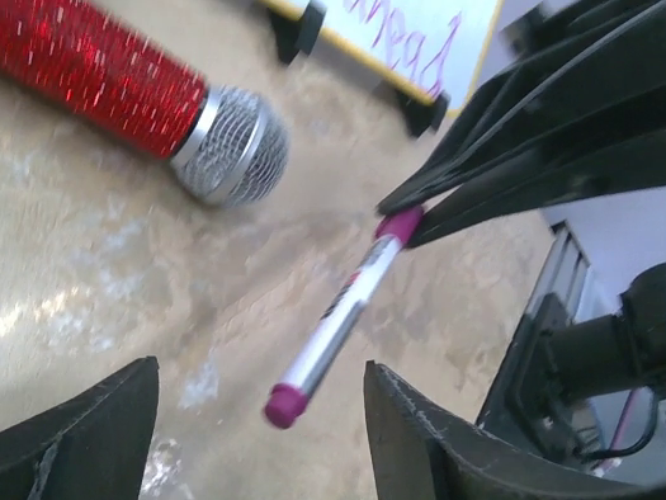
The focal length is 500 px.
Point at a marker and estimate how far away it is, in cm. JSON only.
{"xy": [292, 394], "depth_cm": 12.7}
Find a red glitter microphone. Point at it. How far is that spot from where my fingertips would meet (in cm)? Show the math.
Where the fingertips would meet: pixel (259, 377), depth: about 14.8 cm
Red glitter microphone: pixel (46, 37), depth: about 16.7 cm
Ahead = object depth - fingertip depth = 16.7 - 14.8 = 1.9 cm
Right of the fingertips: about -7.4 cm
Down from the fingertips: about -11.3 cm
Straight-line distance = sqrt(ahead^2 + right^2 + down^2) = sqrt(1.9^2 + (-7.4)^2 + (-11.3)^2) = 13.6 cm
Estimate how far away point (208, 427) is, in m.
0.20
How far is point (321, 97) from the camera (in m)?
0.35
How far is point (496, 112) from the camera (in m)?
0.20
